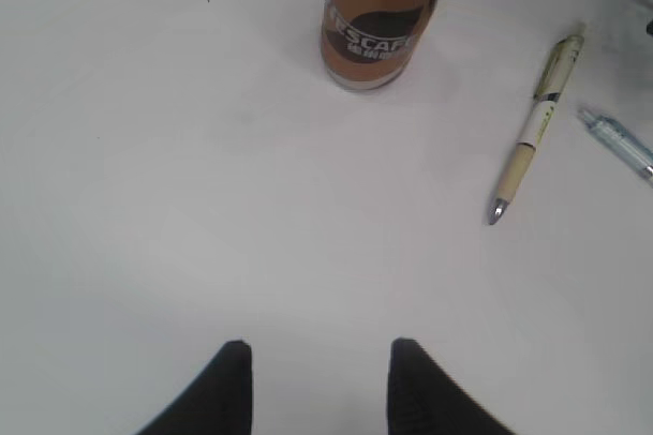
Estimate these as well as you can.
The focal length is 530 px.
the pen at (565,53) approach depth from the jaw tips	26.0 centimeters
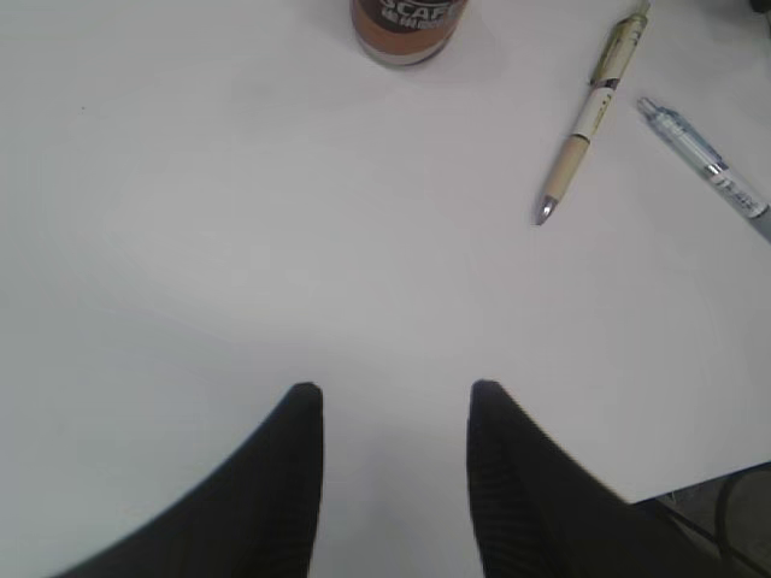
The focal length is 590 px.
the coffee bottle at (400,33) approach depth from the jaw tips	20.8 centimeters
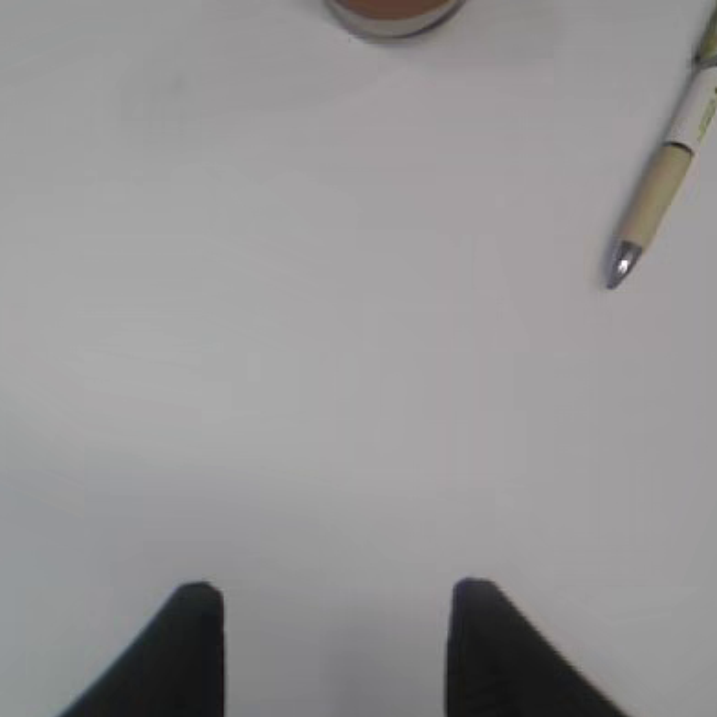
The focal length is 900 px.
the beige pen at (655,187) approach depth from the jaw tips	22.4 centimeters
